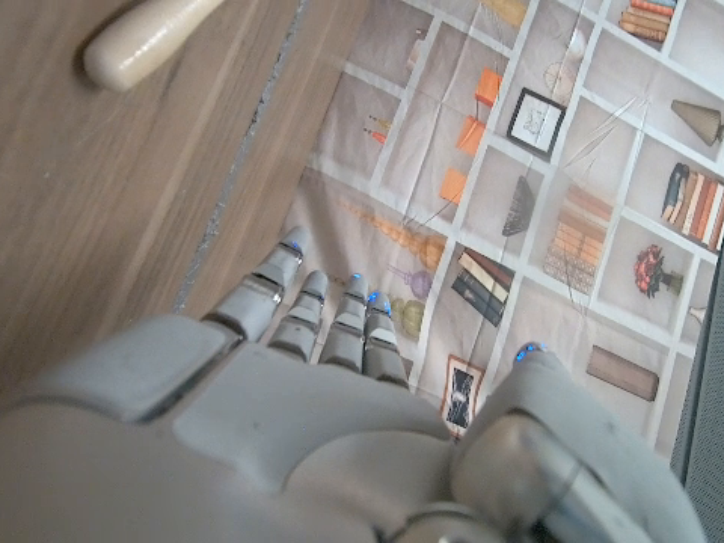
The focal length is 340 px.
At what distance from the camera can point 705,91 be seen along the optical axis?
662mm

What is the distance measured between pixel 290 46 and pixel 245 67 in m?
0.09

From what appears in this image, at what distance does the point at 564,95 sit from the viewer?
0.63 m

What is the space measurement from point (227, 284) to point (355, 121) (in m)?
0.35

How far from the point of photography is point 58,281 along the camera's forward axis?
159 mm

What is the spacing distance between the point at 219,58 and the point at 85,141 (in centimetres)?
10.8

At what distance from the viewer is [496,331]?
1.883 feet

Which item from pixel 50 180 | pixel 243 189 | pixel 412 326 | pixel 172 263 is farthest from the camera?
pixel 412 326

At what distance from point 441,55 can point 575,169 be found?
318mm

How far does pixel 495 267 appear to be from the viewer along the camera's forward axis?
22.99 inches

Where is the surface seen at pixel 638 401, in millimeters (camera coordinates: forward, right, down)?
(591, 520, 226)

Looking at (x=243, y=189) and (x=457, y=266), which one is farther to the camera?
(x=457, y=266)

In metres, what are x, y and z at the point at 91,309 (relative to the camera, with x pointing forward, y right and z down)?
(0.186, -0.140, 0.019)

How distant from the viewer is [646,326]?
60.5 cm

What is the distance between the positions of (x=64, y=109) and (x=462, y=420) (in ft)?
1.89

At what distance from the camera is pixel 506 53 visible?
628mm

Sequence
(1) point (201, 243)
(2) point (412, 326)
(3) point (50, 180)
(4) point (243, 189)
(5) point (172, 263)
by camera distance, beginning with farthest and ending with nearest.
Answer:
(2) point (412, 326), (4) point (243, 189), (1) point (201, 243), (5) point (172, 263), (3) point (50, 180)

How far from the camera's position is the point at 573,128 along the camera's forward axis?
24.59 inches

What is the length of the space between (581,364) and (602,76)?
0.52m

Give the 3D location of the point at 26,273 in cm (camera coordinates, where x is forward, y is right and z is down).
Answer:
(14.3, -13.1, 0.1)

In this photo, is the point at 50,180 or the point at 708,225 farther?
the point at 708,225

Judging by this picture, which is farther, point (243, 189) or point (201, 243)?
point (243, 189)

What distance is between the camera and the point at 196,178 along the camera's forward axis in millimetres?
245
